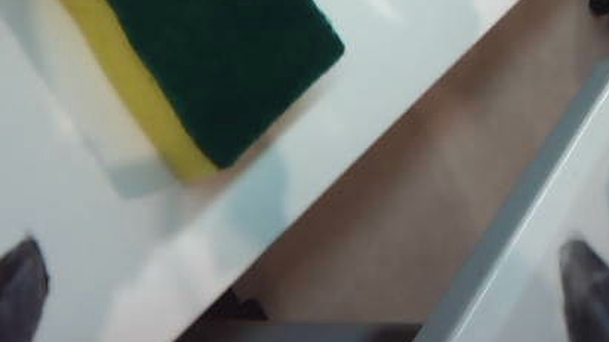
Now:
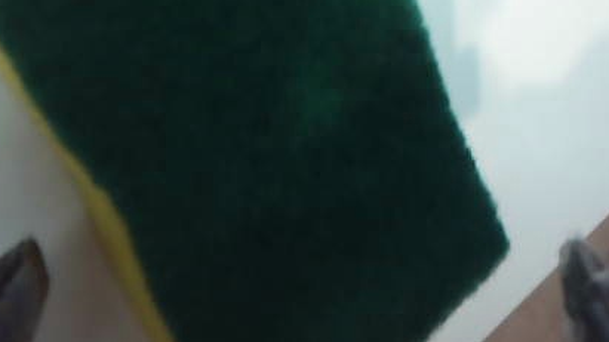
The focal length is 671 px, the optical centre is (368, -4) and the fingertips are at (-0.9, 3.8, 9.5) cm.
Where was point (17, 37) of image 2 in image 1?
out of view
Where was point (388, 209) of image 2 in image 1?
[260, 18]
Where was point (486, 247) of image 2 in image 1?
[329, 47]
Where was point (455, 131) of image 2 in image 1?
out of view
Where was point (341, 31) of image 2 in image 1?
out of view
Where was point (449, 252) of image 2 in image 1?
[304, 46]
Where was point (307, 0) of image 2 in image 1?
out of view
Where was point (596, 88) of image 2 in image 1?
out of view
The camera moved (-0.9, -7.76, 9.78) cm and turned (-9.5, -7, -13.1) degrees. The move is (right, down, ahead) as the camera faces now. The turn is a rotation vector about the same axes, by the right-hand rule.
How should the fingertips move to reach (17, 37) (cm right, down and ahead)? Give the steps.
Same point in image 1: out of view, so can't triangulate
Estimated depth ≈ 8.9 cm
Right of the camera = (x - centre x) × depth / focal length = (17 - 368) × 8.9 / 671 = -4.7 cm
Down from the camera = (y - centre y) × depth / focal length = (37 - (-4)) × 8.9 / 671 = 0.5 cm
From the fingertips = (right, down, depth) - fingertips = (-4.7, 0.5, 8.9) - (-0.9, 3.8, 9.5) = (-3.8, -3.3, -0.6) cm
Between the fingers? no
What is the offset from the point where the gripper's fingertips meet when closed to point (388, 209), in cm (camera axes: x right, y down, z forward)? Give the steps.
Same point in image 1: (260, 18)
Lens distortion: small
Without the rotation = (260, 18) rotated by (9.5, 7, 13.1) degrees = (352, -108)
Shift in y = -108 - 209 = -317 px
Pixels from centre = -108 - (-4) = -104 px
Depth = (focal length × move down - pixels from centre × move ahead) / shift = (671 × (-7.76) - (-104) × 9.78) / (-317) = (-5206.96 - (-1017.12)) / (-317) = -4189.84 / (-317) = 13.2 cm
Right of the camera = (x - centre x) × depth / focal length = (388 - 368) × 13.2 / 671 = 0.4 cm
Down from the camera = (y - centre y) × depth / focal length = (209 - (-4)) × 13.2 / 671 = 4.2 cm
From the fingertips = (right, down, depth) - fingertips = (0.4, 4.2, 13.2) - (-0.9, 3.8, 9.5) = (1.3, 0.4, 3.7) cm
Between the fingers? no
